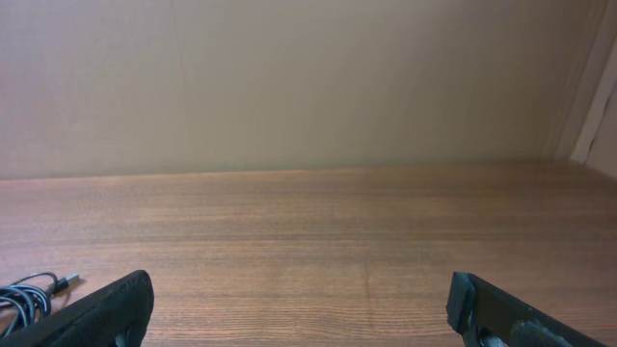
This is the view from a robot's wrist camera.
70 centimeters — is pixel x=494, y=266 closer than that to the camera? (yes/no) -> Yes.
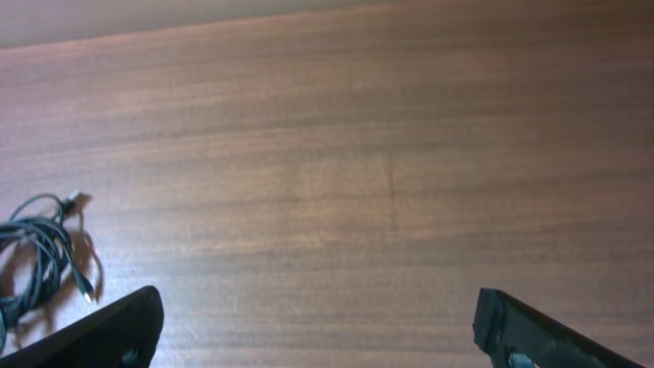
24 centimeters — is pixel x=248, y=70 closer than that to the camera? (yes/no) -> No.
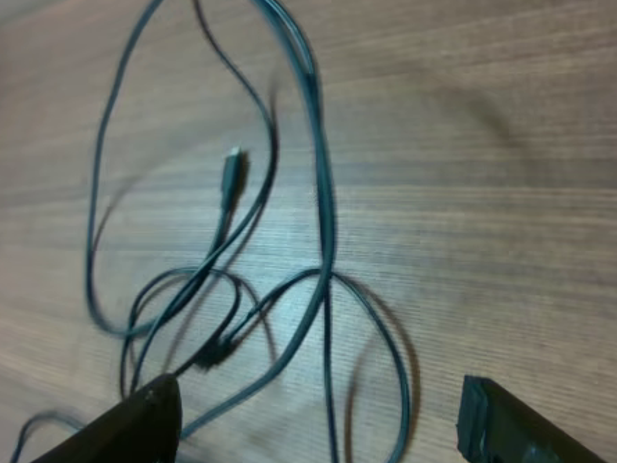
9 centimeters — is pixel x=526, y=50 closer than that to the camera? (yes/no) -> No.
